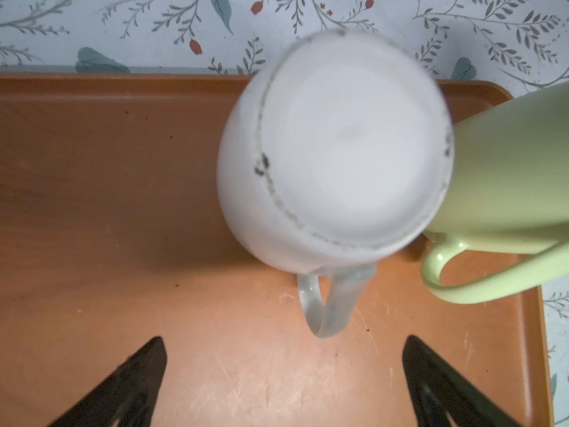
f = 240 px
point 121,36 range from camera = 147 millimeters
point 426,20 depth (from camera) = 184 millimeters
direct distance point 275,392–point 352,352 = 55 millimeters
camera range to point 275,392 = 151 millimeters
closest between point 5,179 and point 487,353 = Point 5,179
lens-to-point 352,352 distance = 161 millimeters
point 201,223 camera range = 147 millimeters
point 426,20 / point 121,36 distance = 216 millimeters
